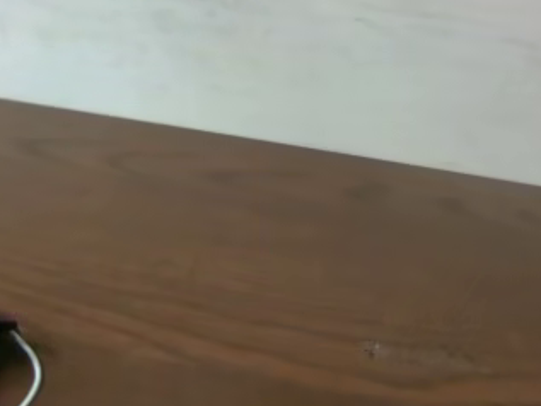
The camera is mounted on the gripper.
Query: The spot at pixel (442, 376) from the spot at pixel (251, 38), distance, in centimeters? Roughly is fine. Format: JSON
Result: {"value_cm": 37}
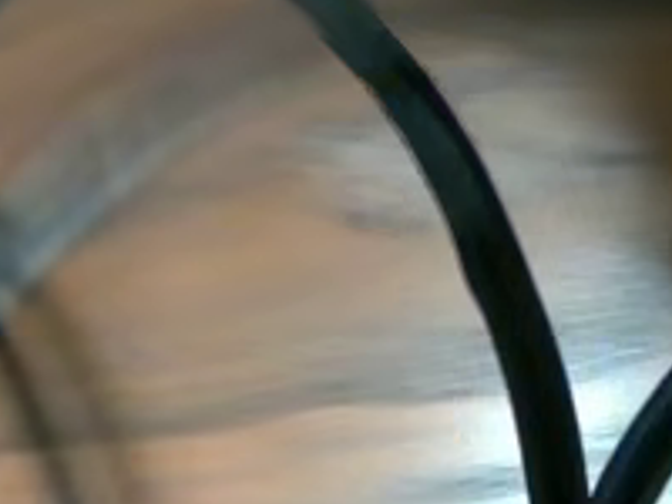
Query: The spot at pixel (589, 48) from the spot at pixel (82, 310), distance, in centimeters? Roughly is fine. Format: JSON
Result: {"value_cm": 8}
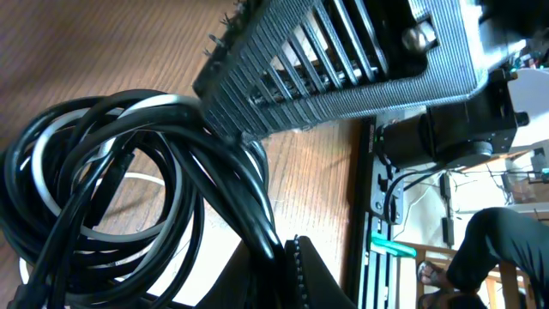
Query: The spot at pixel (50, 102) from the coils at pixel (185, 185), distance, in centimeters? Roughly is fine. Format: JSON
Result: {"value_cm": 15}
